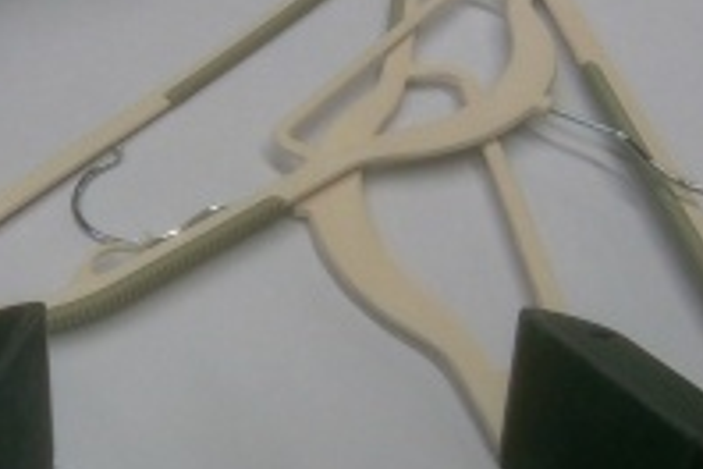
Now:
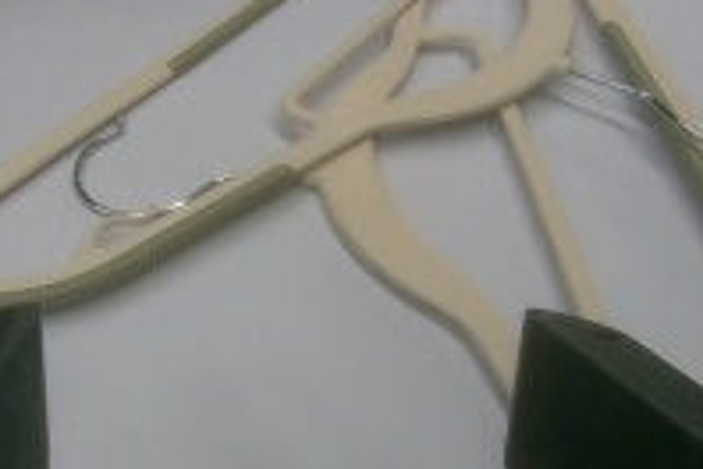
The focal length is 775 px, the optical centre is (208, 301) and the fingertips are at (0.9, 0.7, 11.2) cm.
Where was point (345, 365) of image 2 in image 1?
[332, 391]
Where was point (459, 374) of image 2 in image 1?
[440, 401]
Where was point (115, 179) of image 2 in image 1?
[112, 207]
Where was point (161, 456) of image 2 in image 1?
out of view
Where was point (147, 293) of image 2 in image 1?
[142, 318]
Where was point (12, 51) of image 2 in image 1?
[13, 79]
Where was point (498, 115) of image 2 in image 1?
[481, 151]
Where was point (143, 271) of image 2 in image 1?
[139, 297]
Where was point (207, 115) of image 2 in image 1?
[202, 146]
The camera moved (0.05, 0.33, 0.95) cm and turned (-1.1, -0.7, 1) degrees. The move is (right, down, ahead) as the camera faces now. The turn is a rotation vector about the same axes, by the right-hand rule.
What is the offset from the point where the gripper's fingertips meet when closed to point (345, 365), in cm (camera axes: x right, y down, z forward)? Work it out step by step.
In image 1: (332, 391)
Lens distortion: small
With the camera's turn undone = (332, 391) rotated by (1.1, 0.7, -1) degrees = (343, 374)
Disparity in y = 374 − 365 = 9 px, too small to triangulate
Depth by eye ≈ 21.1 cm
Right of the camera = (x − centre x) × depth ÷ focal length = (345 − 208) × 21.1 ÷ 775 = 3.7 cm
Down from the camera = (y − centre y) × depth ÷ focal length = (365 − 301) × 21.1 ÷ 775 = 1.7 cm
From the fingertips = (right, down, depth) − fingertips = (3.7, 1.7, 21.1) − (0.9, 0.7, 11.2) = (2.8, 1.0, 9.9) cm
Between the fingers? no
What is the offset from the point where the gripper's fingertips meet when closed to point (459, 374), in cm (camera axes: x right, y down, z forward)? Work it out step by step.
In image 1: (440, 401)
Lens distortion: small
With the camera's turn undone = (440, 401) rotated by (1.1, 0.7, -1) degrees = (451, 382)
Disparity in x = 451 − 459 = -8 px, too small to triangulate
Depth by eye ≈ 20.7 cm
Right of the camera = (x − centre x) × depth ÷ focal length = (459 − 208) × 20.7 ÷ 775 = 6.7 cm
Down from the camera = (y − centre y) × depth ÷ focal length = (374 − 301) × 20.7 ÷ 775 = 1.9 cm
From the fingertips = (right, down, depth) − fingertips = (6.7, 1.9, 20.7) − (0.9, 0.7, 11.2) = (5.8, 1.2, 9.5) cm
Between the fingers? no
